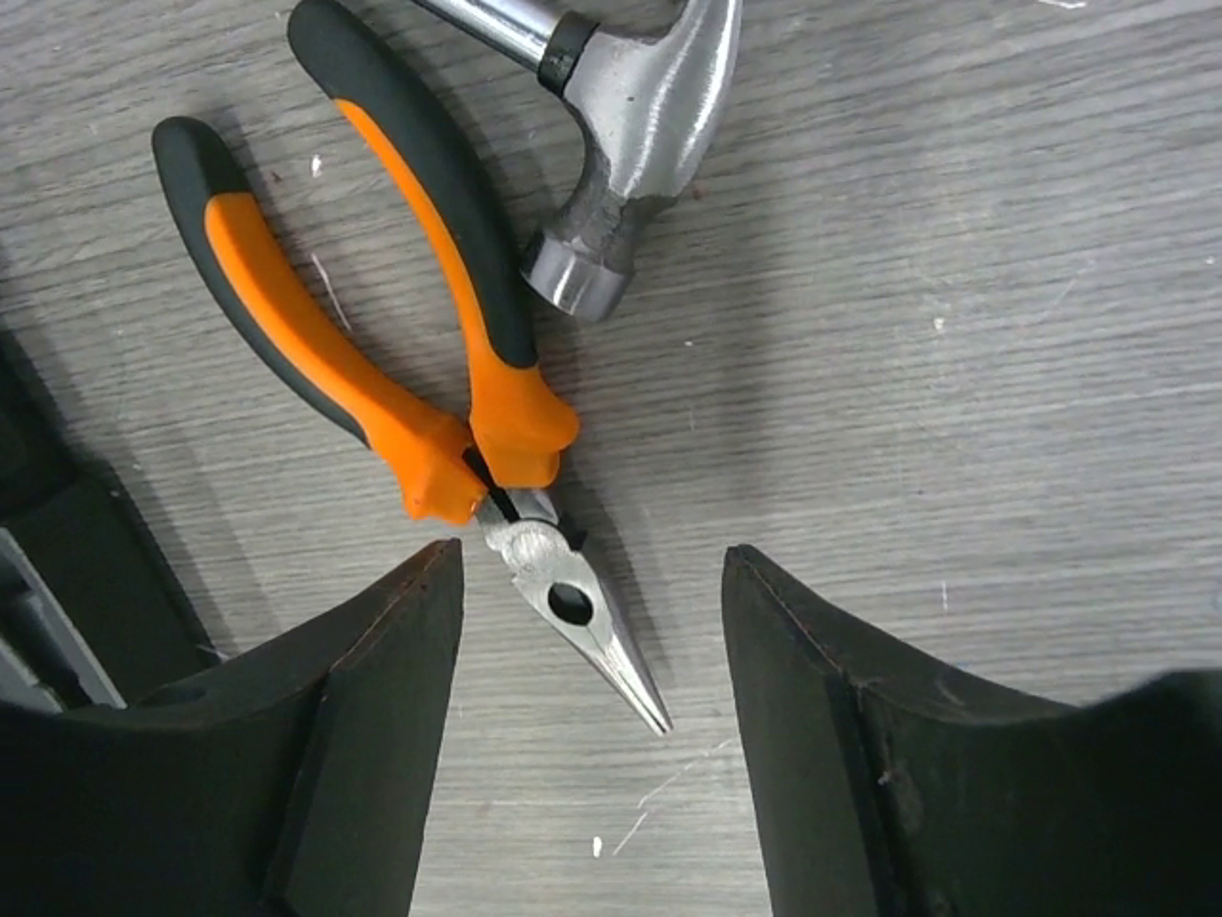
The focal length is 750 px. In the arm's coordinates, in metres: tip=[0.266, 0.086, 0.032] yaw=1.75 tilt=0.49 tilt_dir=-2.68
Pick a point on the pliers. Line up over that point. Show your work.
Pliers: at (485, 469)
Where the gripper would land: (606, 506)
Error right in the image ≈ -0.024 m
Error up in the image ≈ 0.013 m
Image right, in the arm's axes = (cos(yaw), sin(yaw)) = (cos(1.75), sin(1.75)) = (-0.178, 0.984)
Image up, in the arm's axes = (-sin(yaw), cos(yaw)) = (-0.984, -0.178)
Move = error right × image right + error up × image up = -0.024 × (-0.178, 0.984) + 0.013 × (-0.984, -0.178) = (-0.009, -0.026) m
Target = tip + move = (0.266, 0.086) + (-0.009, -0.026) = (0.257, 0.060) m
Distance to move = √((-0.009)² + (-0.026)²) = 0.028 m
Already lined up (within 0.02 m)? 0.028 ≥ 0.02, so no
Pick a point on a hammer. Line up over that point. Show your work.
Hammer: at (642, 94)
Where the gripper would land: (606, 506)
Error right in the image ≈ 0.009 m
Error up in the image ≈ 0.083 m
Image right, in the arm's axes = (cos(yaw), sin(yaw)) = (cos(1.75), sin(1.75)) = (-0.178, 0.984)
Image up, in the arm's axes = (-sin(yaw), cos(yaw)) = (-0.984, -0.178)
Move = error right × image right + error up × image up = 0.009 × (-0.178, 0.984) + 0.083 × (-0.984, -0.178) = (-0.083, -0.006) m
Target = tip + move = (0.266, 0.086) + (-0.083, -0.006) = (0.183, 0.080) m
Distance to move = √((-0.083)² + (-0.006)²) = 0.083 m
Already lined up (within 0.02 m)? 0.083 ≥ 0.02, so no
